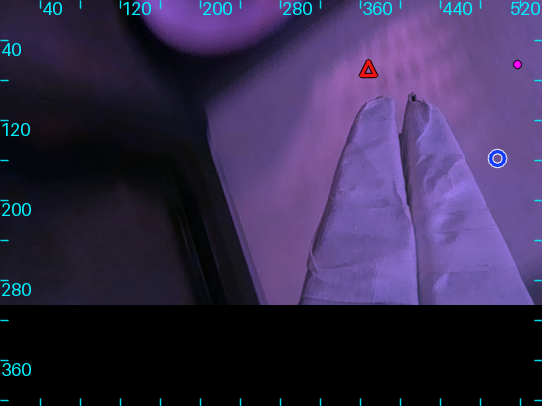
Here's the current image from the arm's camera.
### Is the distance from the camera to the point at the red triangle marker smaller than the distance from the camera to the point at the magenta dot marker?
no

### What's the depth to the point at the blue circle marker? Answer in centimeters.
about 32.8cm

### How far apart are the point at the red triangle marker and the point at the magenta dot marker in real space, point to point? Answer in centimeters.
about 11.7cm

